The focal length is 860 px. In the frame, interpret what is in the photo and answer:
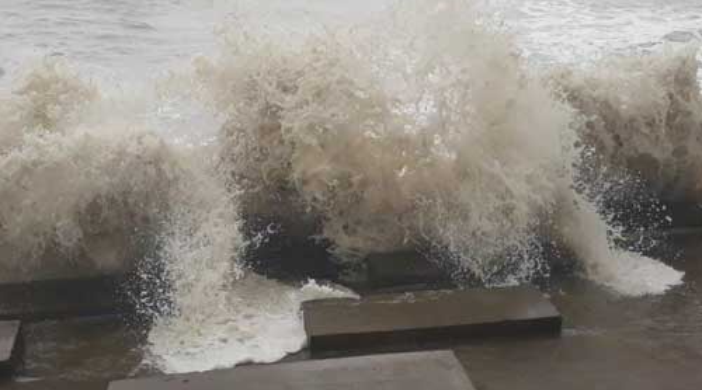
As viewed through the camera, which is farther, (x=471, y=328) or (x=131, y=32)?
(x=131, y=32)

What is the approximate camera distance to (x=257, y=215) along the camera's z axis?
16.5 feet

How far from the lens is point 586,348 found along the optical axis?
3.66 meters

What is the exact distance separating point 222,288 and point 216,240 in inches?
12.8

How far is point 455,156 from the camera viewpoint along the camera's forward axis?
4.95 m

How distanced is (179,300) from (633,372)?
209cm

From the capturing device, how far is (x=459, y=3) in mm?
5357

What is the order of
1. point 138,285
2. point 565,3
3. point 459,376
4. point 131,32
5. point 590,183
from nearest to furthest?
point 459,376 < point 138,285 < point 590,183 < point 131,32 < point 565,3

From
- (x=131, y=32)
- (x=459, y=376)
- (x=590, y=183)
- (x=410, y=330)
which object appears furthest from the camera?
(x=131, y=32)

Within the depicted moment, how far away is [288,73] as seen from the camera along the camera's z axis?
524 centimetres

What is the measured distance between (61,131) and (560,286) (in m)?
3.05

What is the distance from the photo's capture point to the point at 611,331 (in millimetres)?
3854

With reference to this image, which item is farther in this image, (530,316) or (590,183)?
(590,183)

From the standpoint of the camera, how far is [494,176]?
4903 millimetres

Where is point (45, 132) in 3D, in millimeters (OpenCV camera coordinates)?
(-1732, -354, 4951)

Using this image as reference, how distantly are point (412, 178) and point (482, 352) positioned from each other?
1.53 metres

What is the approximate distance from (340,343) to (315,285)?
72 centimetres

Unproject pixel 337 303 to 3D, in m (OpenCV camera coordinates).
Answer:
(-0.06, 0.50, 3.95)

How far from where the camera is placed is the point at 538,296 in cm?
394

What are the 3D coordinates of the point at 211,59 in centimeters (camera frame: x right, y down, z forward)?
(-87, -84, 541)

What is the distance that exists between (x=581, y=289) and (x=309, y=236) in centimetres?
157

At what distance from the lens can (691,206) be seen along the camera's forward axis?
18.1 feet
